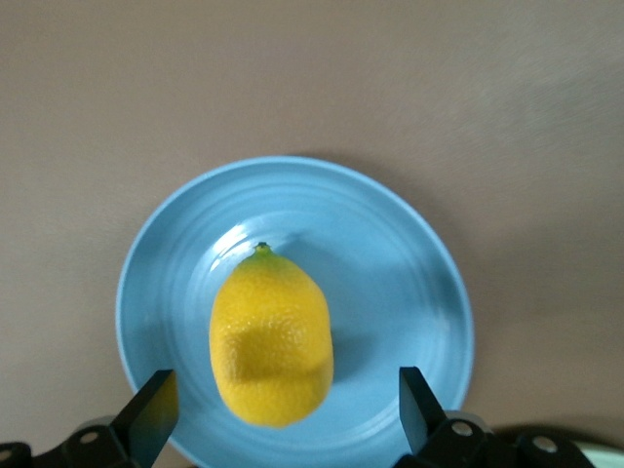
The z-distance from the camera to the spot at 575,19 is 7.1in.
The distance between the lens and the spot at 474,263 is 8.2in.
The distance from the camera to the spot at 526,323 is 8.2in.
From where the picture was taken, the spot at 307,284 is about 7.3in away.
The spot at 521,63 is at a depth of 7.4in.
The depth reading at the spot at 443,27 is 7.5in.
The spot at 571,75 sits 7.3in from the camera.
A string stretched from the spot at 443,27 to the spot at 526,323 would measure 6.5in.
